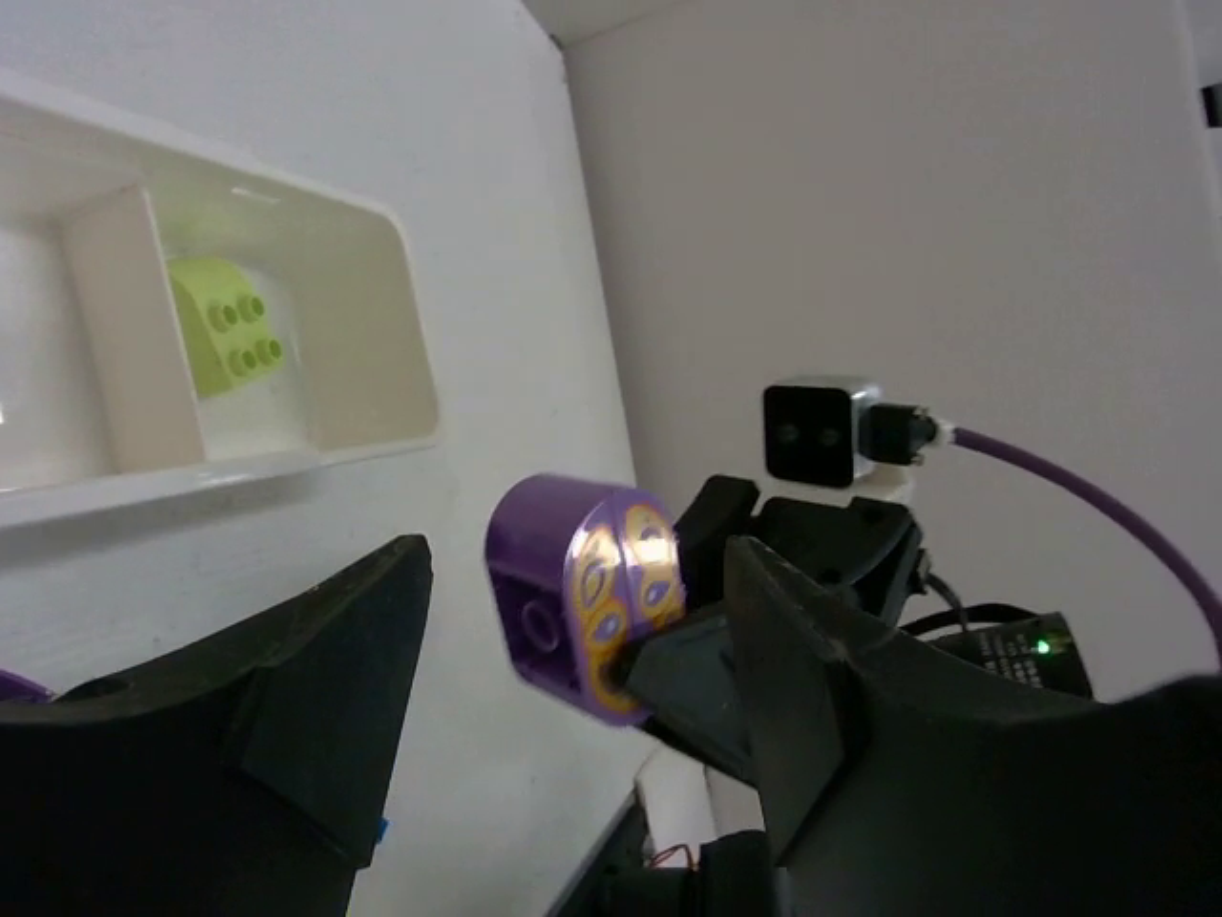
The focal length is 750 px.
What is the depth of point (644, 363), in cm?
78.6
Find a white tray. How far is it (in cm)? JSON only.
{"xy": [104, 419], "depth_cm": 23.0}
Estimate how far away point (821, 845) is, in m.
0.089
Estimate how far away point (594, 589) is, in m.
0.175
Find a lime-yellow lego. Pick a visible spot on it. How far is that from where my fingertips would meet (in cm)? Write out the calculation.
Where the fingertips would meet: at (585, 550), depth ~ 14.9 cm
Lime-yellow lego: at (222, 314), depth ~ 25.0 cm
Ahead = object depth - fingertip depth = 25.0 - 14.9 = 10.1 cm
Right of the fingertips ~ -12.7 cm
Down from the fingertips ~ -6.8 cm
Distance = sqrt(ahead**2 + right**2 + down**2) = sqrt(10.1**2 + (-12.7)**2 + (-6.8)**2) = 17.6 cm
